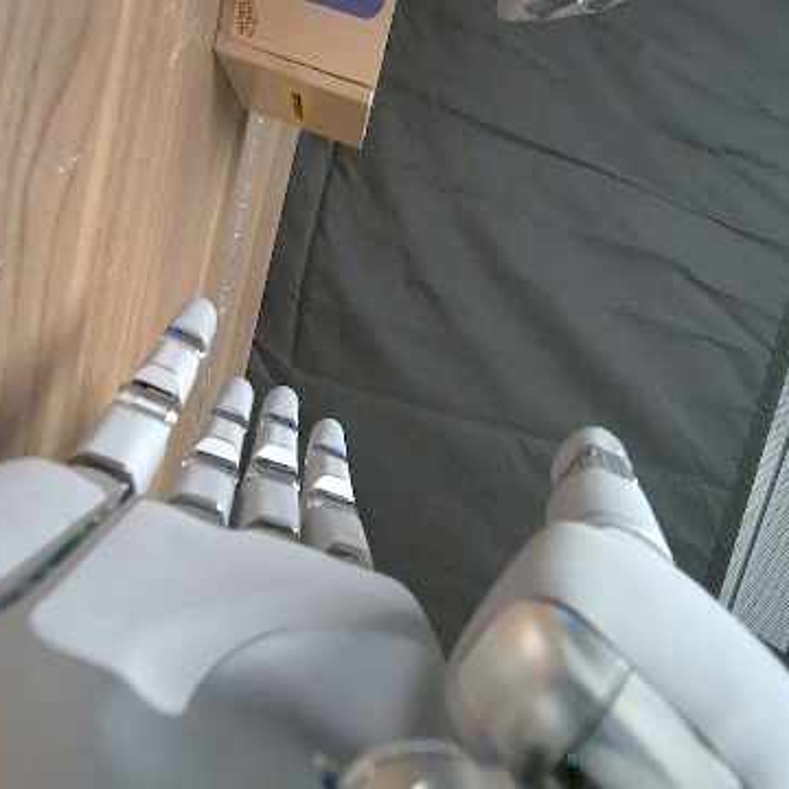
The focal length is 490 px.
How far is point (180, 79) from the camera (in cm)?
22.8
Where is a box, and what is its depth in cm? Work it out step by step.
Location: (301, 47)
Opposite edges: (219, 38), (377, 73)
Size in pixels = √((377 - 219)² + (73 - 38)²) = 162 px
Physical size ≈ 8.5 cm
Distance = focal length · physical size / size in pixels = 490 · 8.5 / 162 = 25.7 cm
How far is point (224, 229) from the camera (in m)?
0.373
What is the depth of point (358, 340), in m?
0.706
